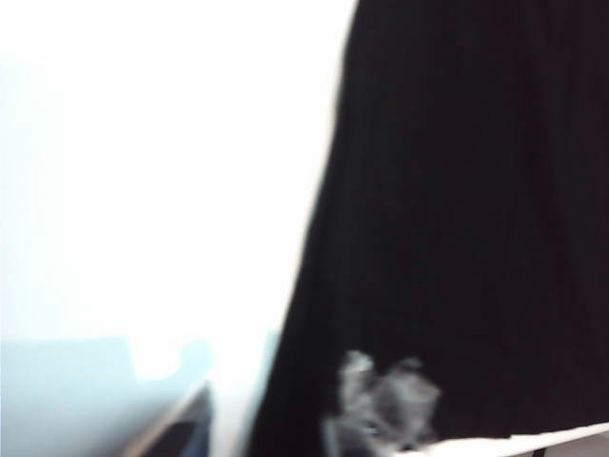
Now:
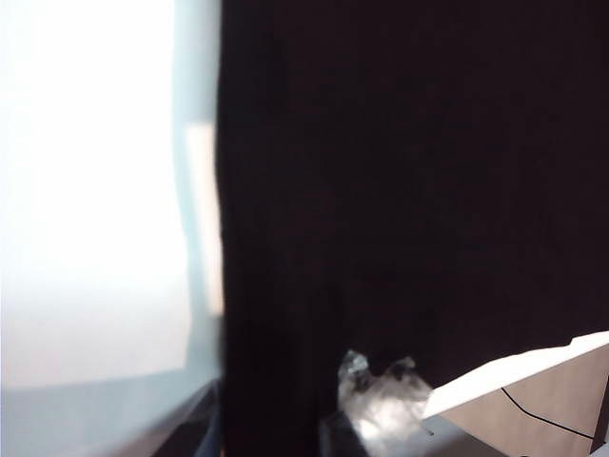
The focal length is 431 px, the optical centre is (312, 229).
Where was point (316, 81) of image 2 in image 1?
[371, 194]
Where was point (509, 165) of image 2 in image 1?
[474, 277]
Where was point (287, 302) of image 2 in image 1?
[329, 347]
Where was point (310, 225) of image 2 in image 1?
[352, 291]
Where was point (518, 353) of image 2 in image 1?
[469, 438]
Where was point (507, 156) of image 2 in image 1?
[473, 271]
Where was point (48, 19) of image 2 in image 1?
[246, 128]
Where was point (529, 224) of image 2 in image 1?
[484, 326]
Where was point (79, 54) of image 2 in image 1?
[255, 152]
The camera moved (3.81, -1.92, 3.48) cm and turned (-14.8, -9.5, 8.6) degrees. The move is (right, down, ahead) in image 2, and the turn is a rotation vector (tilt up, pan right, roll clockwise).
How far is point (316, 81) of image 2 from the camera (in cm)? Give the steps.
In image 1: (371, 194)
Lens distortion: small
With the camera's turn undone = (371, 194) rotated by (14.8, 9.5, -8.6) degrees = (437, 58)
Shift in x = 437 - 316 = 121 px
Pixels from centre = 437 - 312 = 125 px
Depth = (focal length * move right - pixels from centre * move ahead) / shift = (431 * 3.81 - 125 * 3.48) / 121 = (1642.11 - 435) / 121 = 1207.11 / 121 = 10.0 cm
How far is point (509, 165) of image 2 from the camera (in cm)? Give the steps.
In image 1: (474, 277)
Lens distortion: small
With the camera's turn undone = (474, 277) rotated by (14.8, 9.5, -8.6) degrees = (562, 131)
Shift in x = 562 - 509 = 53 px
Pixels from centre = 562 - 312 = 250 px
Depth = (focal length * move right - pixels from centre * move ahead) / shift = (431 * 3.81 - 250 * 3.48) / 53 = (1642.11 - 870) / 53 = 772.11 / 53 = 14.6 cm
